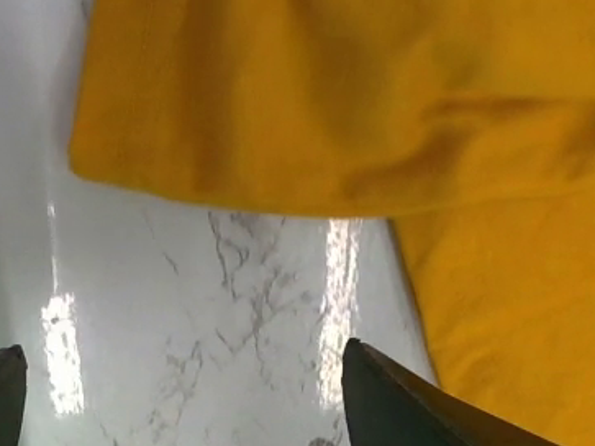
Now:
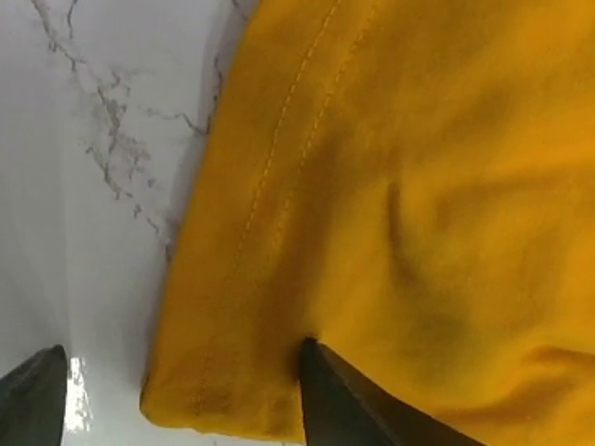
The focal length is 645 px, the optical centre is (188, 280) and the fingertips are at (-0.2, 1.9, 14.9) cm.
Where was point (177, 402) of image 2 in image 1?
[100, 154]
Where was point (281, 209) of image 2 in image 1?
out of view
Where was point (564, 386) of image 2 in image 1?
[466, 135]
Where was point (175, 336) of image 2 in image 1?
[96, 89]
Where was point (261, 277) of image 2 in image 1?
[175, 28]
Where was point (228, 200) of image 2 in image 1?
out of view
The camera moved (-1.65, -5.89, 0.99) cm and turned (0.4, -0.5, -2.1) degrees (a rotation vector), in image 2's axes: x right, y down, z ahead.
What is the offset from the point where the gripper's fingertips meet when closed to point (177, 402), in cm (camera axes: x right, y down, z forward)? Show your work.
Match in image 1: (100, 154)
Lens distortion: small
With the camera's turn undone = (100, 154) rotated by (-0.4, 0.5, 2.1) degrees = (110, 156)
Disparity in y = 156 − 402 = -246 px
Pixels from centre = 156 − 280 = -124 px
Depth = (focal length × move down − pixels from centre × move ahead) ÷ disparity = (645 × (-5.89) − (-124) × 0.99) ÷ (-246) = (-3799.05 − (-122.76)) ÷ (-246) = -3676.29 ÷ (-246) = 14.9 cm
Right of the camera = (x − centre x) × depth ÷ focal length = (177 − 188) × 14.9 ÷ 645 = -0.3 cm
Down from the camera = (y − centre y) × depth ÷ focal length = (402 − 280) × 14.9 ÷ 645 = 2.8 cm
Offset = (right, down, depth) − fingertips = (-0.3, 2.8, 14.9) − (-0.2, 1.9, 14.9) = (-0.1, 0.9, 0.0) cm
Is that point where the fingertips would close? yes
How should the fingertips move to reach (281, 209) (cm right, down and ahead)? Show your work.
Match in image 1: out of view, so can't triangulate
Estimated depth ≈ 13.7 cm
Right of the camera = (x − centre x) × depth ÷ focal length = (281 − 188) × 13.7 ÷ 645 = 2.0 cm
Down from the camera = (y − centre y) × depth ÷ focal length = (209 − 280) × 13.7 ÷ 645 = -1.5 cm
Offset = (right, down, depth) − fingertips = (2.0, -1.5, 13.7) − (-0.2, 1.9, 14.9) = (2.2, -3.4, -1.2) cm
Is that point where the fingertips would close? no
